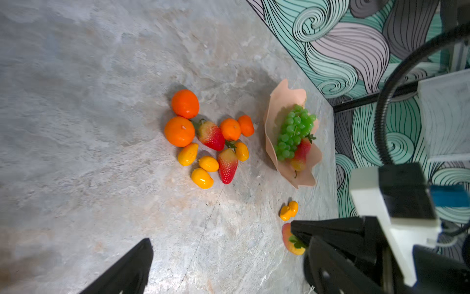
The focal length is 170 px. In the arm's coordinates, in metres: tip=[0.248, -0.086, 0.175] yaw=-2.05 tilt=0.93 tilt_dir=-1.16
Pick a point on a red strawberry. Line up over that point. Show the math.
Red strawberry: at (227, 160)
Where the gripper would land: (146, 213)
Error right in the picture ≈ 0.118 m
Error up in the picture ≈ 0.075 m
Picture right, in the arm's axes = (cos(yaw), sin(yaw)) = (cos(-2.05), sin(-2.05)) = (-0.461, -0.887)
Picture up, in the arm's axes = (-sin(yaw), cos(yaw)) = (0.887, -0.461)
Move = error right × picture right + error up × picture up = 0.118 × (-0.461, -0.887) + 0.075 × (0.887, -0.461) = (0.012, -0.139) m
Goal = tip + move = (0.248, -0.086) + (0.012, -0.139) = (0.260, -0.225) m
Length of the move = √(0.012² + (-0.139)²) = 0.140 m
Lined up before the move (within 0.02 m)? 0.140 ≥ 0.02, so no
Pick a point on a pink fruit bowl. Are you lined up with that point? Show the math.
Pink fruit bowl: at (284, 98)
Where the gripper would land: (146, 213)
Error right in the picture ≈ 0.300 m
Error up in the picture ≈ 0.244 m
Picture right, in the arm's axes = (cos(yaw), sin(yaw)) = (cos(-2.05), sin(-2.05)) = (-0.461, -0.887)
Picture up, in the arm's axes = (-sin(yaw), cos(yaw)) = (0.887, -0.461)
Move = error right × picture right + error up × picture up = 0.300 × (-0.461, -0.887) + 0.244 × (0.887, -0.461) = (0.078, -0.379) m
Goal = tip + move = (0.248, -0.086) + (0.078, -0.379) = (0.326, -0.465) m
Length of the move = √(0.078² + (-0.379)²) = 0.387 m
Lined up (within 0.02 m)? 0.387 ≥ 0.02, so no
